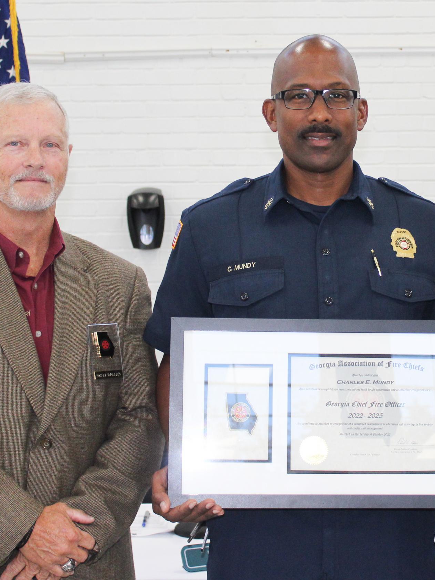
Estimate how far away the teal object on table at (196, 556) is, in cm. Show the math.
Edges: (194, 543), (194, 572)
Real size ≈ 8.4 cm
Size in pixels = 572 - 543 = 29 px
Focal length ≈ 690 px
Depth = focal length * real size / size in pixels = 690 * 8.4 / 29 = 199.9 cm
